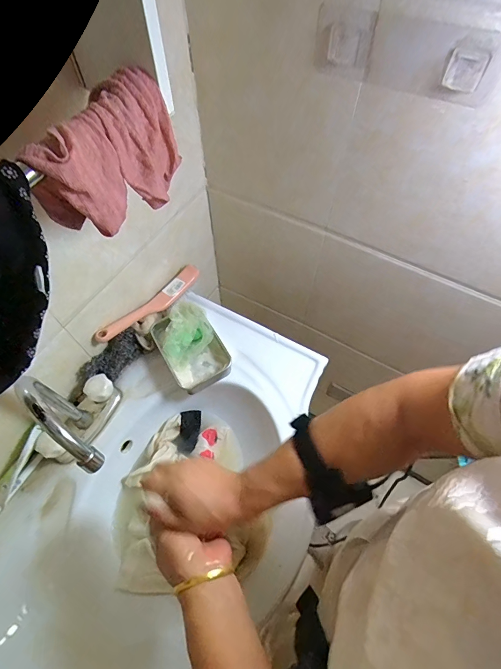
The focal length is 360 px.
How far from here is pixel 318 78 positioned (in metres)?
0.41

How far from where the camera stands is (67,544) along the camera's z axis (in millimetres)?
505

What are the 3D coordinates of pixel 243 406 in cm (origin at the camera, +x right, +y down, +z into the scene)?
(-1.3, 13.1, 65.0)

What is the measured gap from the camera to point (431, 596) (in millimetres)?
204

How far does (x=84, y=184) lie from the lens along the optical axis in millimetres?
282

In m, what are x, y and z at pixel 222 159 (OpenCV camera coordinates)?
(-0.045, -0.281, 0.570)

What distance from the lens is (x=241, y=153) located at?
1.784 ft

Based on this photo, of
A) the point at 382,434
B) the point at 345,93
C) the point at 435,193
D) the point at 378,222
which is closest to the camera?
the point at 382,434

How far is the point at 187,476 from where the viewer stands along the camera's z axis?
381mm

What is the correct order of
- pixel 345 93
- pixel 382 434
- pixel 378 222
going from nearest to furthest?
pixel 382 434 → pixel 345 93 → pixel 378 222

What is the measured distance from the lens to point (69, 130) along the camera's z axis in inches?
10.63

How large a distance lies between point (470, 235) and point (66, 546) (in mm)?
701

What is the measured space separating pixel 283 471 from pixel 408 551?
14.1 cm

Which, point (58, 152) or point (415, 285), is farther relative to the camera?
point (415, 285)

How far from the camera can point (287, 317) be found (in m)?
0.86

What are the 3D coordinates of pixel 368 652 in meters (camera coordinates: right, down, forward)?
(0.070, 0.190, 0.215)

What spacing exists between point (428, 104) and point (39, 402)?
514 millimetres

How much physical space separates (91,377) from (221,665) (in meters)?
0.42

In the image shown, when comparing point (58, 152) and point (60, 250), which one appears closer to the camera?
point (58, 152)

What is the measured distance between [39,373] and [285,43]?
0.51 metres

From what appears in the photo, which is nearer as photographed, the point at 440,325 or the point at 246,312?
the point at 440,325

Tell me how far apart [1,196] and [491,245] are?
53.8cm

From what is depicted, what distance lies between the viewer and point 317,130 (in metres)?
0.46
